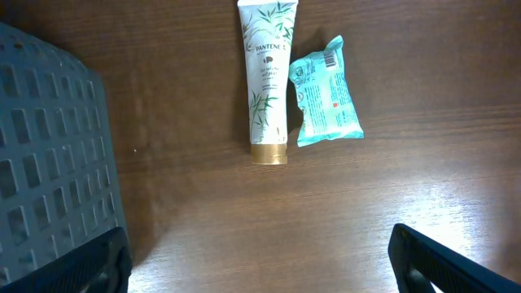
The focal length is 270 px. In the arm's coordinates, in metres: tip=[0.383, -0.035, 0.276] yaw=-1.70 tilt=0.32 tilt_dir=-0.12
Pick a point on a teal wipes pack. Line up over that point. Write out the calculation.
Teal wipes pack: pixel (317, 76)
Spot straight below the gripper: (261, 148)
Offset right in the picture: about 0.069 m
Offset up in the picture: about 0.090 m
Picture right, in the arm's axes = (cos(yaw), sin(yaw)) = (cos(-1.70), sin(-1.70)) = (-0.129, -0.992)
Picture up, in the arm's axes = (-sin(yaw), cos(yaw)) = (0.992, -0.129)
Move = offset right * picture right + offset up * picture up = 0.069 * (-0.129, -0.992) + 0.090 * (0.992, -0.129) = (0.080, -0.080) m
Goal = tip + move = (0.383, -0.035) + (0.080, -0.080) = (0.463, -0.115) m
Length of the move = sqrt(0.080^2 + (-0.080)^2) = 0.113 m
Already lined up (within 0.02 m)? 0.113 >= 0.02, so no
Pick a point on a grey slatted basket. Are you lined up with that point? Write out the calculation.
Grey slatted basket: pixel (60, 198)
Spot straight below the gripper: (261, 148)
Offset right in the picture: about -0.186 m
Offset up in the picture: about -0.036 m
Picture right, in the arm's axes = (cos(yaw), sin(yaw)) = (cos(-1.70), sin(-1.70)) = (-0.129, -0.992)
Picture up, in the arm's axes = (-sin(yaw), cos(yaw)) = (0.992, -0.129)
Move = offset right * picture right + offset up * picture up = -0.186 * (-0.129, -0.992) + (-0.036) * (0.992, -0.129) = (-0.012, 0.189) m
Goal = tip + move = (0.383, -0.035) + (-0.012, 0.189) = (0.371, 0.154) m
Length of the move = sqrt((-0.012)^2 + 0.189^2) = 0.189 m
Lined up (within 0.02 m)? 0.189 >= 0.02, so no
